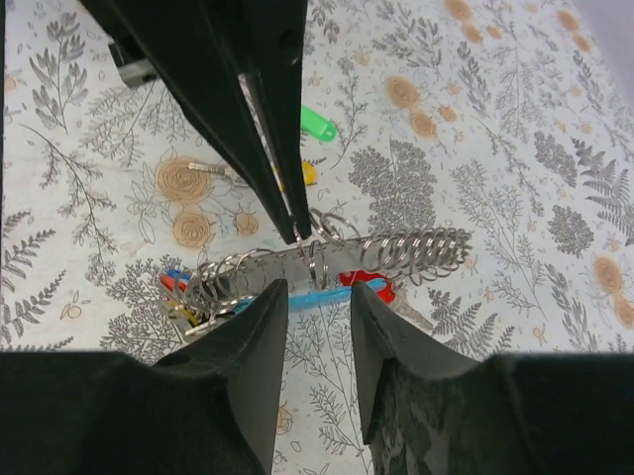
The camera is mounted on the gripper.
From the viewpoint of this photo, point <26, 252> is 24.1cm away.
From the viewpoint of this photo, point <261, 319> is 10.1cm away.
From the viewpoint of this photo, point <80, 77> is 29.1cm away.
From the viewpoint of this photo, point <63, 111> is 27.9cm away.
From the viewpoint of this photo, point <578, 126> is 47.2cm away.
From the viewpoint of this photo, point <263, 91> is 12.2cm away.
